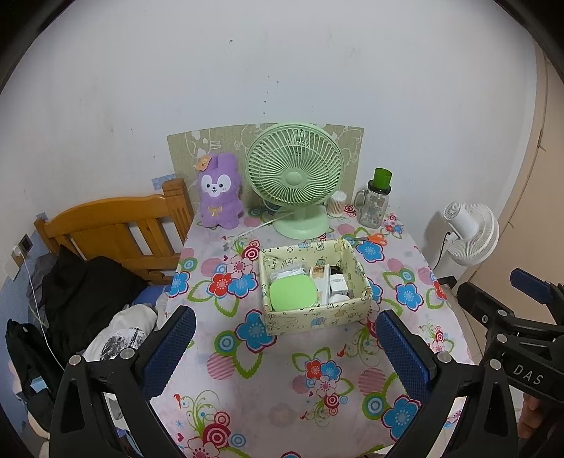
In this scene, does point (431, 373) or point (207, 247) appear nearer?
point (431, 373)

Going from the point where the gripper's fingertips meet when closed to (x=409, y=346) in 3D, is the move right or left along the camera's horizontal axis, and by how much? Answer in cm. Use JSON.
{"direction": "right", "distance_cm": 5.3}

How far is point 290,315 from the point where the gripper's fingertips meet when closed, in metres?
0.23

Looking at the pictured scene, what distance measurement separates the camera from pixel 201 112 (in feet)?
1.61

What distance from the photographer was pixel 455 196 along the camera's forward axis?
0.76 metres

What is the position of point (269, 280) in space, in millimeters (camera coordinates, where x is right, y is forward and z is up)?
(-30, 444, -72)

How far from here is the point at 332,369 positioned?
1.160 feet

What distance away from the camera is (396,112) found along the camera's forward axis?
52.0 centimetres

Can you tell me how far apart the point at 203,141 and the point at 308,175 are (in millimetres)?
352

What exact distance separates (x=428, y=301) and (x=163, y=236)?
886 millimetres

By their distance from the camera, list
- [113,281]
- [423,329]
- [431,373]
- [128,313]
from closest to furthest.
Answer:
1. [431,373]
2. [423,329]
3. [128,313]
4. [113,281]

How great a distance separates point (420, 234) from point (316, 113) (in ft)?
2.50

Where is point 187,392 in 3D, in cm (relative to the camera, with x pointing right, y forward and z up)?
(-18.2, 30.9, -27.6)

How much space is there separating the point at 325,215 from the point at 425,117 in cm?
51.0

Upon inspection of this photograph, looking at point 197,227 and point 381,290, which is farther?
point 197,227

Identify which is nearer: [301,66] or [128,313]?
[301,66]

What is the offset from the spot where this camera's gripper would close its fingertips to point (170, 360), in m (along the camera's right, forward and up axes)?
(-0.050, -0.055, -0.016)

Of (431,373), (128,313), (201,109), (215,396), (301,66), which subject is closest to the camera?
(431,373)

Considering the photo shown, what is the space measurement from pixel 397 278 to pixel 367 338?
0.20 metres

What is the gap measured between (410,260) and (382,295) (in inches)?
6.83

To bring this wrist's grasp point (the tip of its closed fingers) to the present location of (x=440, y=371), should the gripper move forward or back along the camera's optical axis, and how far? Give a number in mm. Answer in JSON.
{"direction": "back", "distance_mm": 75}

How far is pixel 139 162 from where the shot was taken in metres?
0.55

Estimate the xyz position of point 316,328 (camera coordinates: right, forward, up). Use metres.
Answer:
(0.066, 0.418, -0.170)

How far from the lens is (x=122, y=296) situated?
0.68 meters

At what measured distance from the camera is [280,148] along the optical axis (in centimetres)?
39.1

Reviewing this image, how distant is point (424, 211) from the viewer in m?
0.81

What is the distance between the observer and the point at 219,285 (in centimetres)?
49.8
